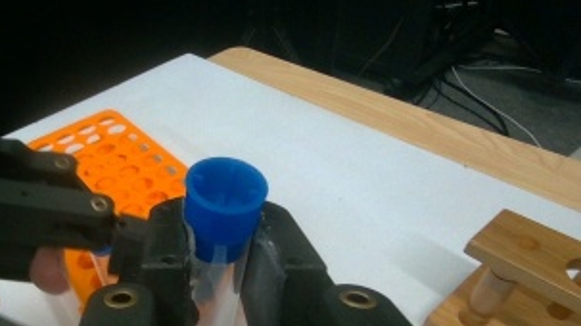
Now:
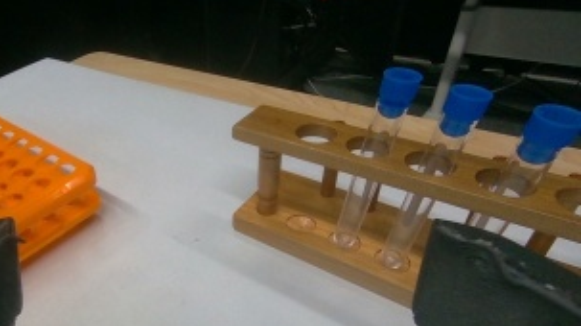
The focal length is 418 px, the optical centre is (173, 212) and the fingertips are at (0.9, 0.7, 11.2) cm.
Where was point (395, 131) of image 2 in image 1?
out of view
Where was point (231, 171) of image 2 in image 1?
[413, 243]
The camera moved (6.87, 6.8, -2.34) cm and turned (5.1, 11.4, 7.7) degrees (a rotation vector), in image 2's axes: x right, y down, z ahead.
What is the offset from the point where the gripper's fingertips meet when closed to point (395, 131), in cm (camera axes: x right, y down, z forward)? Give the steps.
Same point in image 1: out of view, so can't triangulate
Depth by eye ~ 20.7 cm
Right of the camera = (x - centre x) * depth / focal length = (395 - 173) * 20.7 / 418 = 11.0 cm
Down from the camera = (y - centre y) * depth / focal length = (131 - 212) * 20.7 / 418 = -4.0 cm
Offset = (right, down, depth) - fingertips = (11.0, -4.0, 20.7) - (0.9, 0.7, 11.2) = (10.1, -4.7, 9.5) cm
Between the fingers? no
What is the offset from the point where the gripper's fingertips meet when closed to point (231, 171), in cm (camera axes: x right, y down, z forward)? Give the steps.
Same point in image 1: (413, 243)
Lens distortion: small
Without the rotation = (413, 243) rotated by (-5.1, -11.4, -7.7) degrees = (318, 252)
Disparity in x = 318 - 231 = 87 px
Pixels from centre = 318 - 173 = 145 px
Depth = (focal length * move right - pixels from centre * move ahead) / disparity = (418 * 6.87 - 145 * (-2.34)) / 87 = (2871.66 - (-339.3)) / 87 = 3210.96 / 87 = 36.9 cm
Right of the camera = (x - centre x) * depth / focal length = (231 - 173) * 36.9 / 418 = 5.1 cm
Down from the camera = (y - centre y) * depth / focal length = (171 - 212) * 36.9 / 418 = -3.6 cm
Offset = (right, down, depth) - fingertips = (5.1, -3.6, 36.9) - (0.9, 0.7, 11.2) = (4.2, -4.3, 25.7) cm
Between the fingers? no
